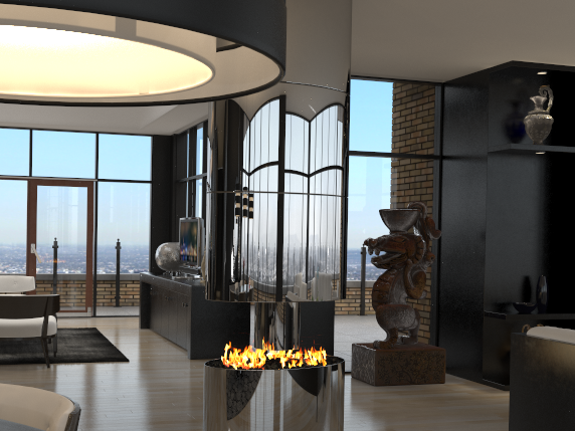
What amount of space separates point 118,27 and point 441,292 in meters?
7.82

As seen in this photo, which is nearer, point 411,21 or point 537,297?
point 411,21

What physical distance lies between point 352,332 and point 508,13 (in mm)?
3436

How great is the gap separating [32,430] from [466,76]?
658 centimetres

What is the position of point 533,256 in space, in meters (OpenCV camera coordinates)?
(2.17, 0.37, 7.82)

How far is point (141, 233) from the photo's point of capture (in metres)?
13.3

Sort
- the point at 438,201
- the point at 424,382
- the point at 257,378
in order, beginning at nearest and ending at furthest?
the point at 257,378
the point at 424,382
the point at 438,201

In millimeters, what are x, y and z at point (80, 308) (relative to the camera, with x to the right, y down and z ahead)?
(-3023, 1370, 12933)

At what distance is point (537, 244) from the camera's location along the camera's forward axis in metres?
7.84

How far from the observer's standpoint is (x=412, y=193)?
27.6ft

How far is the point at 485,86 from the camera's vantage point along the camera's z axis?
7.76m

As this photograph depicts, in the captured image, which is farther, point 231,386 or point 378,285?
point 378,285

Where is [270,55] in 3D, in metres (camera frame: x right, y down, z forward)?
(-0.02, -0.15, 0.83)

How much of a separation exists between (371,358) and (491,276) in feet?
4.16

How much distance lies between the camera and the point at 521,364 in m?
4.71

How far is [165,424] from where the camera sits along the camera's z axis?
5773mm

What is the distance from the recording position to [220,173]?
15.8 feet

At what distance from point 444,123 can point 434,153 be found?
0.30 metres

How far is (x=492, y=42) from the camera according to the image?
6.73 metres

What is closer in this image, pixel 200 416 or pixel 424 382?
pixel 200 416

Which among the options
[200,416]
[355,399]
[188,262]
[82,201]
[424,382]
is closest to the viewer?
[200,416]

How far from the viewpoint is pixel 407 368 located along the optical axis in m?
7.52

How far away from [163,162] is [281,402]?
8.96 m
